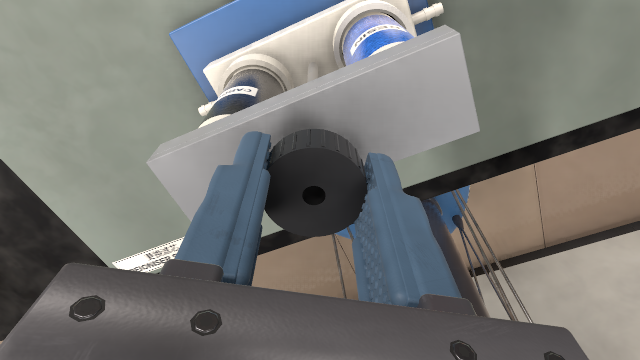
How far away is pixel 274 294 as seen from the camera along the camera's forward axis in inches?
2.58

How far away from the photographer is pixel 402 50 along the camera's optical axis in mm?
157

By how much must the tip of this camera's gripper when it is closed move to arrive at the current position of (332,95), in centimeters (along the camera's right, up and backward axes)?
(0.8, 3.3, -0.5)

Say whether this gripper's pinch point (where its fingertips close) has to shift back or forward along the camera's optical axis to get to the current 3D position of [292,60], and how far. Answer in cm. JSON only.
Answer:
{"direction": "forward", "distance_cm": 13.4}

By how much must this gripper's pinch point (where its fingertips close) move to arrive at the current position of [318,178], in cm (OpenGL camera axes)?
(0.2, -0.3, 1.9)

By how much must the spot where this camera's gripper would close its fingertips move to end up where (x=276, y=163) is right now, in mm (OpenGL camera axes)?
(-13, 3, 23)

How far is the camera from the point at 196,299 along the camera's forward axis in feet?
0.20

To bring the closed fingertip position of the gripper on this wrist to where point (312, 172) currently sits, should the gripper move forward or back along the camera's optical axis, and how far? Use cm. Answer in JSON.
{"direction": "back", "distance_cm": 2.1}

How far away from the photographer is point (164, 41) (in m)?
0.31

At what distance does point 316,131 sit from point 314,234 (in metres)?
0.04

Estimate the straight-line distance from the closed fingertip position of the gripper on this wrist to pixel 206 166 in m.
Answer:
0.06

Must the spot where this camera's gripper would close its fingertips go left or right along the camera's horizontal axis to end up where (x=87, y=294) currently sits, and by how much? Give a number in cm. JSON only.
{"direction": "left", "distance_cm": 3.4}

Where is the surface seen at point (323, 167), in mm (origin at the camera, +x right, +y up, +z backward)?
(1, 4, -132)

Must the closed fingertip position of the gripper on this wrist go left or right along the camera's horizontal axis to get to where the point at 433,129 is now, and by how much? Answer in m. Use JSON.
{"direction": "right", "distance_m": 0.054}

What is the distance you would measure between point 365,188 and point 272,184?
0.03 meters

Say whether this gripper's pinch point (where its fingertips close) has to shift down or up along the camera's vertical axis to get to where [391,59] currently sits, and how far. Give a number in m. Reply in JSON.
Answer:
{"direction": "up", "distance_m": 0.047}

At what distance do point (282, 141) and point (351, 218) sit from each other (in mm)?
40

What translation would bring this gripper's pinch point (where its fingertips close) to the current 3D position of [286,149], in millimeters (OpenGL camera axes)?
(-9, 8, 22)

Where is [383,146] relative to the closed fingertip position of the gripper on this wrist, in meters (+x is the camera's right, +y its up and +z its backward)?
(0.032, 0.012, -0.018)

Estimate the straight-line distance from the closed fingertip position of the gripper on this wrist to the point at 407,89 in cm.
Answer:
5.4
